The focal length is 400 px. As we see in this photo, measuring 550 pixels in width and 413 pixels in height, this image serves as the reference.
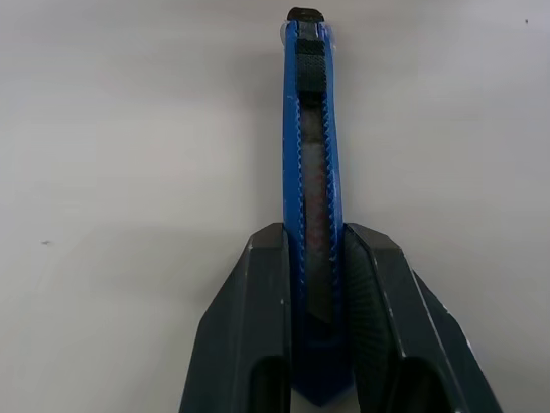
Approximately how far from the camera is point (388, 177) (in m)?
0.110

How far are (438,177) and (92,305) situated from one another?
0.097m

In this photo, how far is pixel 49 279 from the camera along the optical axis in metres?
0.102

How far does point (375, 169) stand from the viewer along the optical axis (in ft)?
0.365

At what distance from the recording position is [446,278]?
9.6 cm

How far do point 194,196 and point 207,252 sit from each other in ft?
0.058

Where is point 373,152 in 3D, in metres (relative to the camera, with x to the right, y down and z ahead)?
(0.028, -0.016, 0.115)

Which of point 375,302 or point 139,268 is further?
point 139,268

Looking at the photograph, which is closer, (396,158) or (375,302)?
(375,302)

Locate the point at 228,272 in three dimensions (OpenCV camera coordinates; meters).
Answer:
(-0.011, 0.016, 0.098)

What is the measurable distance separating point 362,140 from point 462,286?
0.049m

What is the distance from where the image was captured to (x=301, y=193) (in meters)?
0.098

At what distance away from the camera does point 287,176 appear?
0.334 feet

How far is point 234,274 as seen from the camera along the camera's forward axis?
74 millimetres

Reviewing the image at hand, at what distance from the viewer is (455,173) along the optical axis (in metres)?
0.112

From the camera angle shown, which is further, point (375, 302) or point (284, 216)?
point (284, 216)

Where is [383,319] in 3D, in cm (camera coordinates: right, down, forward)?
(1.7, 1.8, 6.3)

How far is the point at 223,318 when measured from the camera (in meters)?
0.066

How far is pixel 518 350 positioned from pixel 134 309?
3.56 inches

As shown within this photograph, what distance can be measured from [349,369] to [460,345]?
0.026 meters
